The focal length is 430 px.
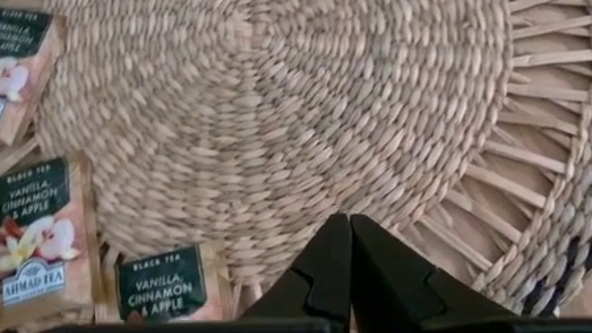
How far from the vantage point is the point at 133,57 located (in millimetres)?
231

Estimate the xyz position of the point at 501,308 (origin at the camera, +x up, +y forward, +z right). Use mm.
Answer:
(-20, 60, 29)

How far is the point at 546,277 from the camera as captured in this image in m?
0.164

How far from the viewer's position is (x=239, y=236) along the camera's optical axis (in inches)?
7.69

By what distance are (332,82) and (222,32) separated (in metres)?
0.066

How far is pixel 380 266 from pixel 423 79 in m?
0.141

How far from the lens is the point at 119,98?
0.226 metres

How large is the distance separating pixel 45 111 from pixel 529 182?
0.241 metres

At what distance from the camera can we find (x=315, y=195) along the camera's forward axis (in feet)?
0.635

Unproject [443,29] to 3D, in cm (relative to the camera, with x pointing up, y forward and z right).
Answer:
(6.5, 19.9, 7.0)

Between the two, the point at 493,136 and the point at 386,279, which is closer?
the point at 386,279

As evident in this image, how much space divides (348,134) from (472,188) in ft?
0.195

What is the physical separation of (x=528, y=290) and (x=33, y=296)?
0.707 ft

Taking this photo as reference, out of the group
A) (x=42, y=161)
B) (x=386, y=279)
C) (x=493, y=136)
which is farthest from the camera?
(x=42, y=161)

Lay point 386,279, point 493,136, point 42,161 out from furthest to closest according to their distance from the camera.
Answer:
point 42,161 → point 493,136 → point 386,279

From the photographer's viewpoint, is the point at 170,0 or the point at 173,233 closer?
the point at 173,233

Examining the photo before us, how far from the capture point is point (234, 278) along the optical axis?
0.192m

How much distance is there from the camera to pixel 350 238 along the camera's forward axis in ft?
0.291

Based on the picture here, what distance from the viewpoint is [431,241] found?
0.180 metres

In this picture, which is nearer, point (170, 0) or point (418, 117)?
point (418, 117)

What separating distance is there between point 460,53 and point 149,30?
16.2cm

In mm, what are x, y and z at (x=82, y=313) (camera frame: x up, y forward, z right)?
(-68, 201, -98)

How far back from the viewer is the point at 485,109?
0.185 m
